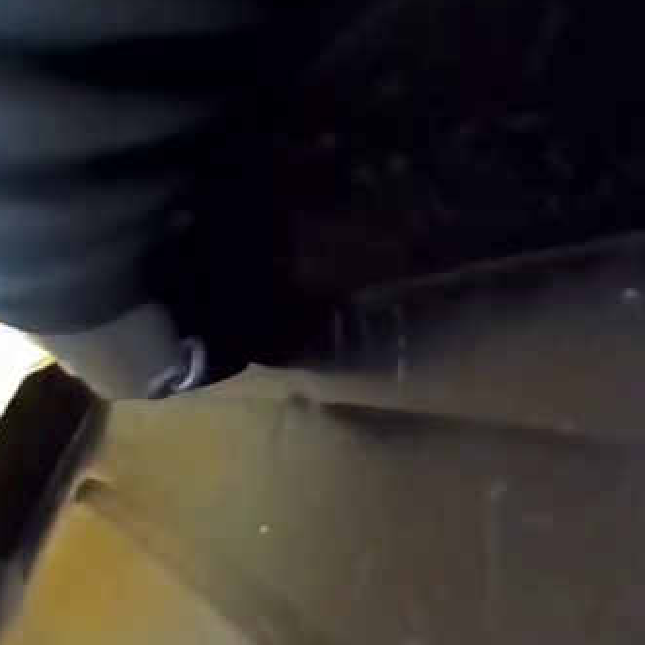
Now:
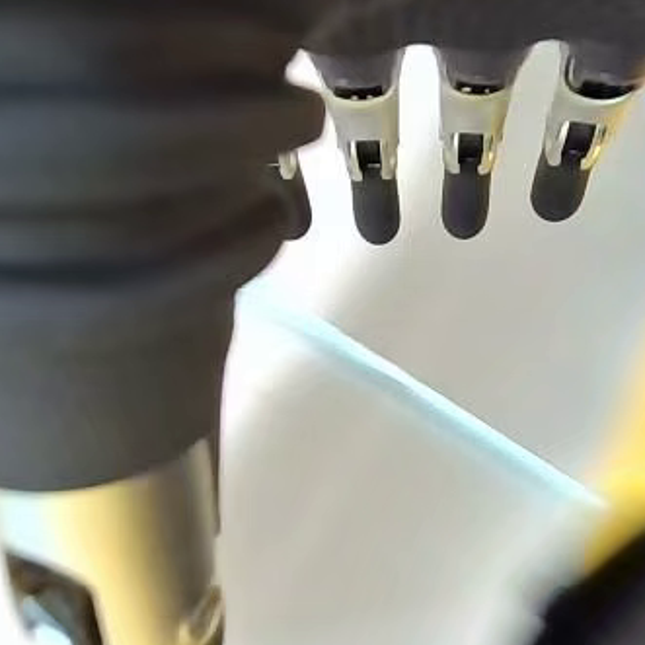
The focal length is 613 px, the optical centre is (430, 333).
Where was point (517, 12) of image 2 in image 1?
moved
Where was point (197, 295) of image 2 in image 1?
on the gripper
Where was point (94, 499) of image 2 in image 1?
moved
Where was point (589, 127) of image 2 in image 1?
moved
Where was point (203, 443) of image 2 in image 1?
on the gripper
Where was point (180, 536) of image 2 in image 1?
on the gripper
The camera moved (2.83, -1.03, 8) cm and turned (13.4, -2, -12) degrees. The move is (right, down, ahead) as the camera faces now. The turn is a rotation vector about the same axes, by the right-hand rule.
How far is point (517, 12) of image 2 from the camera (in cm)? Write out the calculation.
Same point in image 1: it moved, so can't triangulate
Estimated depth ≈ 8.2 cm
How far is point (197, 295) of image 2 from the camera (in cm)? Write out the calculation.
Same point in image 1: it moves with the camera, so can't triangulate
Estimated depth ≈ 6.8 cm
